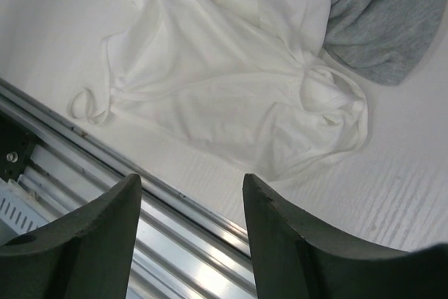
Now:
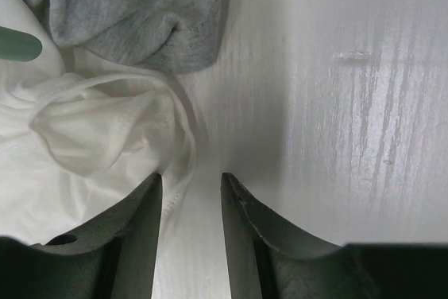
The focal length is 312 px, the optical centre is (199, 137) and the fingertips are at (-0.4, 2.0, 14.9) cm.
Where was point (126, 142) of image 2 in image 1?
[331, 112]
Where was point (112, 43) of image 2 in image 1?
[351, 52]
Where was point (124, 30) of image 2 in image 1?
[360, 49]
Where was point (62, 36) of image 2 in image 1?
[334, 37]
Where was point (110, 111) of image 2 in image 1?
[333, 90]
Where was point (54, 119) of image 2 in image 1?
[309, 76]
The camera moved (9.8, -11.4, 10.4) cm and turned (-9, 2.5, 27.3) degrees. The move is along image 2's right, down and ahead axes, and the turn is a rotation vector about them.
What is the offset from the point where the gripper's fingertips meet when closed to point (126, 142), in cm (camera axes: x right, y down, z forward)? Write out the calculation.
In image 1: (331, 112)
Lens distortion: small
Without the rotation = (331, 112) rotated by (9, -2.5, -27.3) degrees = (282, 8)
Shift in x = 282 − 126 = 156 px
Pixels from centre = 282 − 199 = 83 px
Depth = (focal length × move right − pixels from centre × move ahead) / shift = (312 × 9.8 − 83 × 10.4) / 156 = (3057.6 − 863.2) / 156 = 2194.4 / 156 = 14.1 cm
Right of the camera = (x − centre x) × depth / focal length = (126 − 199) × 14.1 / 312 = -3.3 cm
Down from the camera = (y − centre y) × depth / focal length = (142 − 137) × 14.1 / 312 = 0.2 cm
From the fingertips = (right, down, depth) − fingertips = (-3.3, 0.2, 14.1) − (-0.4, 2.0, 14.9) = (-2.9, -1.8, -0.8) cm
Would closing now pinch that exact spot? maybe
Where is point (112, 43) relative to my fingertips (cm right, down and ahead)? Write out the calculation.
In image 1: (351, 52)
Lens distortion: small
Without the rotation = (351, 52) rotated by (9, -2.5, -27.3) degrees = (275, -62)
Shift in x = 275 − 112 = 163 px
Pixels from centre = 275 − 199 = 76 px
Depth = (focal length × move right − pixels from centre × move ahead) / shift = (312 × 9.8 − 76 × 10.4) / 163 = (3057.6 − 790.4) / 163 = 2267.2 / 163 = 13.9 cm
Right of the camera = (x − centre x) × depth / focal length = (112 − 199) × 13.9 / 312 = -3.9 cm
Down from the camera = (y − centre y) × depth / focal length = (43 − 137) × 13.9 / 312 = -4.2 cm
From the fingertips = (right, down, depth) − fingertips = (-3.9, -4.2, 13.9) − (-0.4, 2.0, 14.9) = (-3.5, -6.2, -1.0) cm
Would closing now pinch that exact spot? no
